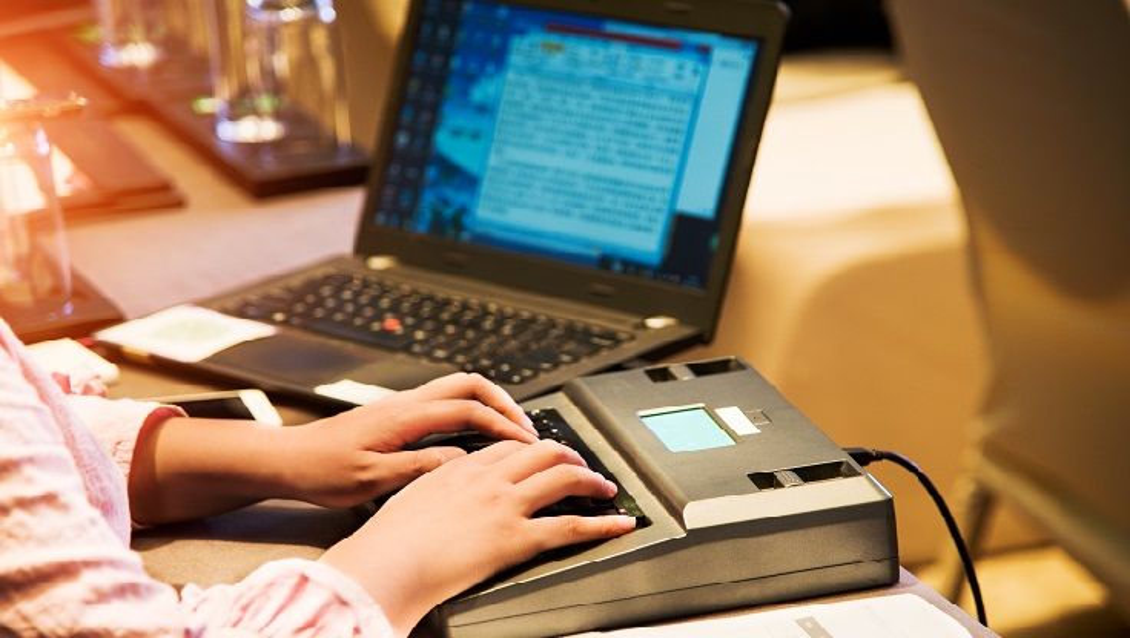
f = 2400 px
Along the camera's viewing axis, the black cable at (941, 508) is 126 cm out.
The distance from the camera to the spot at (1107, 460) is 172 cm.
Seen from the camera, the white paper at (185, 333) lies at a depth of 145 cm.
The distance from the camera to the spot at (650, 428) is 123 cm.
From the viewpoint of this photo, the spot at (1103, 204) is 160 cm away.
